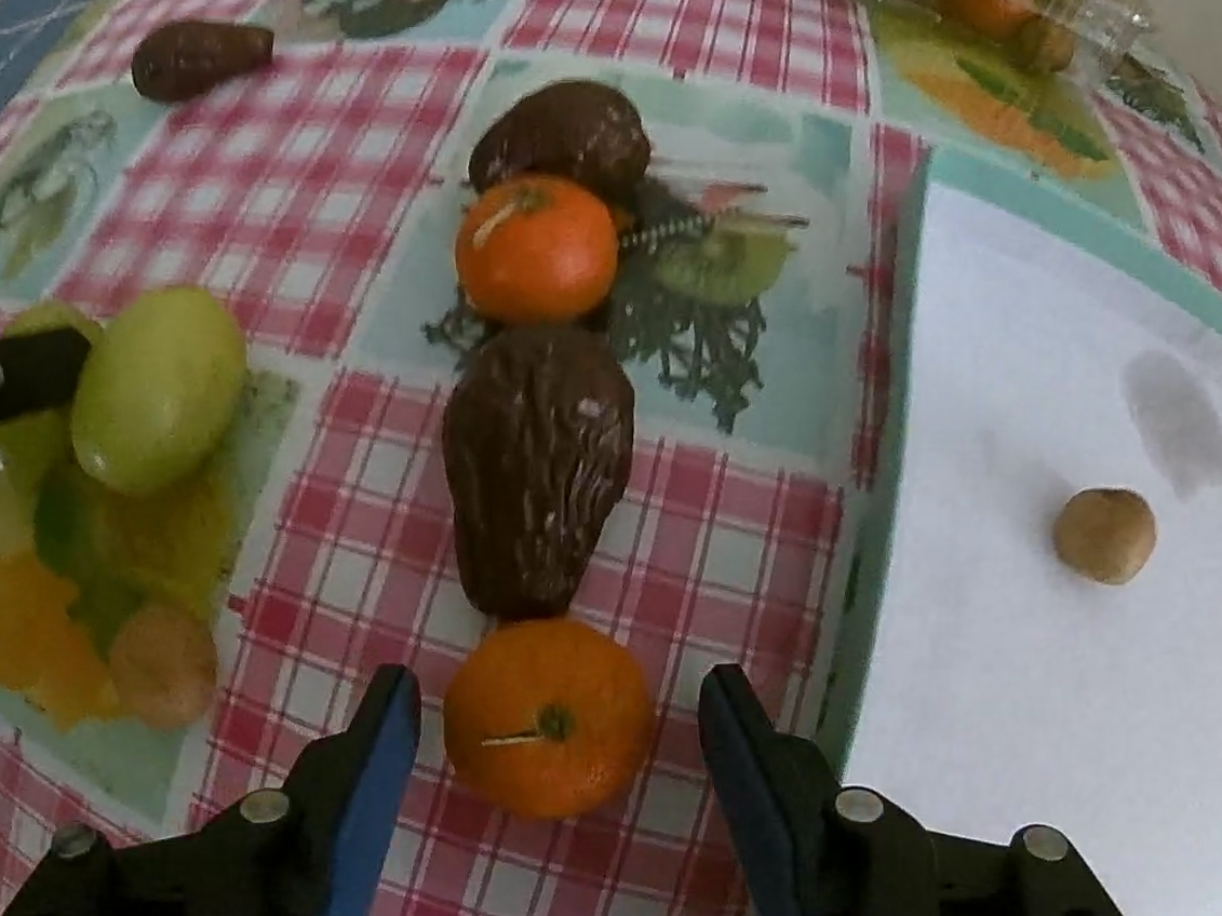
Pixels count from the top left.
<question>How wide does the orange near (547, 711) measure? Give it in cm.</question>
<answer>roughly 3.6 centimeters</answer>
<question>depth of the orange near (547, 711)
Give it in cm.</question>
<answer>roughly 10.4 centimeters</answer>
